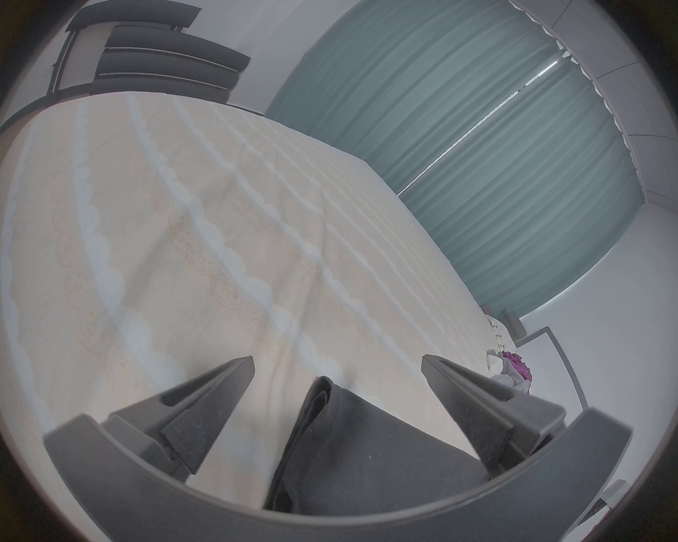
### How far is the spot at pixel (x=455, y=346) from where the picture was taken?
34.1 cm

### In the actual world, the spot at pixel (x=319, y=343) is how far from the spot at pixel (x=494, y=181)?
175.5 cm

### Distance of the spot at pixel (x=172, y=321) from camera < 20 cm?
yes

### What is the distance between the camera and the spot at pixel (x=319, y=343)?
13.7 cm

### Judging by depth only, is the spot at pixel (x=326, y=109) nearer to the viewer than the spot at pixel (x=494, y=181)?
no

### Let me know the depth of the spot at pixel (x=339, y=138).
144.2 cm

